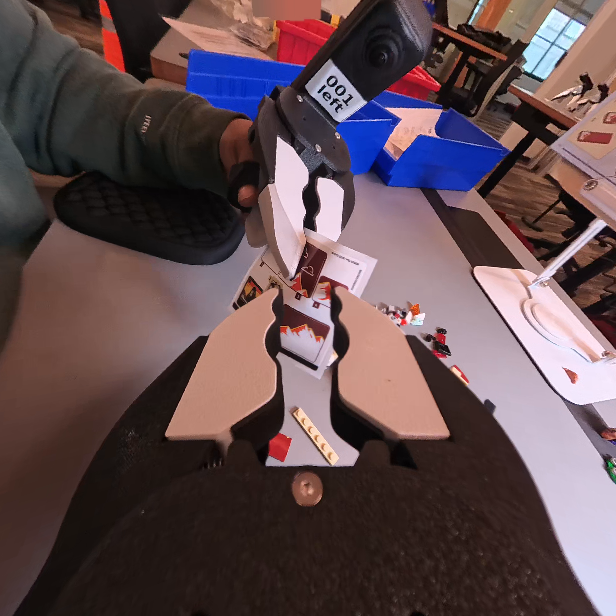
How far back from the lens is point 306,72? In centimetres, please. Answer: roughly 18.9 cm
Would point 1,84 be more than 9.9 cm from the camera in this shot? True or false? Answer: true
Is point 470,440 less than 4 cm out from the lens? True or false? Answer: false
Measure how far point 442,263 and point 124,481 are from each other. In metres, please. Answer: roughly 0.454 m
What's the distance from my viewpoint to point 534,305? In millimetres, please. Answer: roughly 394 mm
